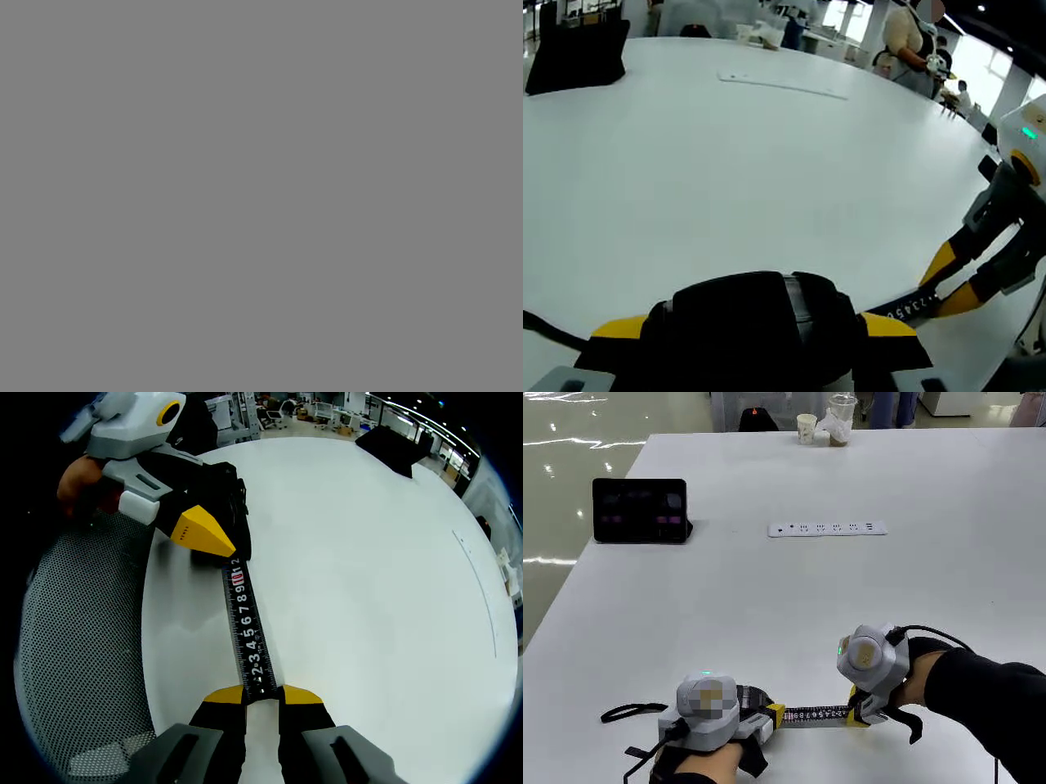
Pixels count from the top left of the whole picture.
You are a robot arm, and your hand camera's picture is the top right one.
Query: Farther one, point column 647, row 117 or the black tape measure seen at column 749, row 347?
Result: point column 647, row 117
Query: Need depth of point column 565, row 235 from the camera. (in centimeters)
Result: 13.3 centimeters
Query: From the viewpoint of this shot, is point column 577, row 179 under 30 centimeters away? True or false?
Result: true
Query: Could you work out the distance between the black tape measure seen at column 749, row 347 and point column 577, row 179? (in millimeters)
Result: 226 millimeters
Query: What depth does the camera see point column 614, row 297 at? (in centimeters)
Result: 12.0 centimeters
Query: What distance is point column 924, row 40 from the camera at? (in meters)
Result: 1.166 meters
